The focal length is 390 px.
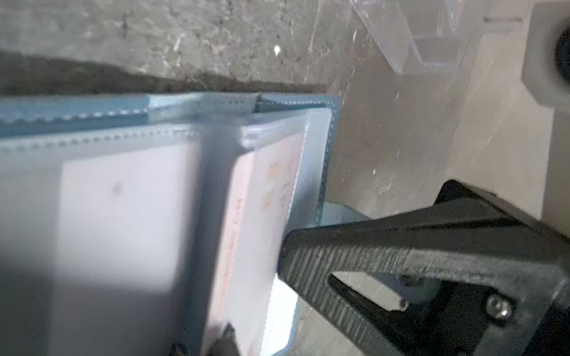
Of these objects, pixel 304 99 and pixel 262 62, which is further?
pixel 304 99

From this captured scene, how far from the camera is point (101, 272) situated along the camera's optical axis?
6.9cm

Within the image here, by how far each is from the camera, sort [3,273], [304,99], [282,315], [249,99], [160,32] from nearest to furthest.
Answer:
[3,273], [160,32], [249,99], [304,99], [282,315]

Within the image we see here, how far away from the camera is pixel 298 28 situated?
0.421 ft

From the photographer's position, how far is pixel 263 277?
125mm

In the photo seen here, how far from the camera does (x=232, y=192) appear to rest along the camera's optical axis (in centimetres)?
9.0

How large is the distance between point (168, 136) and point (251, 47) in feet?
0.137

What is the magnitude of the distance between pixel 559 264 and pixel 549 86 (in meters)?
0.052

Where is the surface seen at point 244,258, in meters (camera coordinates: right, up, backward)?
(-0.012, -0.020, -0.108)

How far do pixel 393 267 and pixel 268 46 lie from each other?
7.7 centimetres

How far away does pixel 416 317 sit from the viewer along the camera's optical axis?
0.545 feet

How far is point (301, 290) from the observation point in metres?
0.143

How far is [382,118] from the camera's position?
9.81 inches

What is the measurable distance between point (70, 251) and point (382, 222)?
0.109m

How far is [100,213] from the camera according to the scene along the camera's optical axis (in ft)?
0.215

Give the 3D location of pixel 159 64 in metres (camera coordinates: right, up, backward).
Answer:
(-0.026, 0.022, -0.078)

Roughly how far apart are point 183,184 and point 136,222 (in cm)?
1.4

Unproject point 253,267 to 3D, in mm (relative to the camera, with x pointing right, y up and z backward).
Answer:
(-10, -23, -115)

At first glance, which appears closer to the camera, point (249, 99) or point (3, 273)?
point (3, 273)

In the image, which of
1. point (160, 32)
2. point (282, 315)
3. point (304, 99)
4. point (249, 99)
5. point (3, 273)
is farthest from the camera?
point (282, 315)

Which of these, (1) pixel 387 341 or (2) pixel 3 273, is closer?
(2) pixel 3 273

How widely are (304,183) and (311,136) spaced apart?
16mm

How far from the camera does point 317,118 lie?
0.138 metres
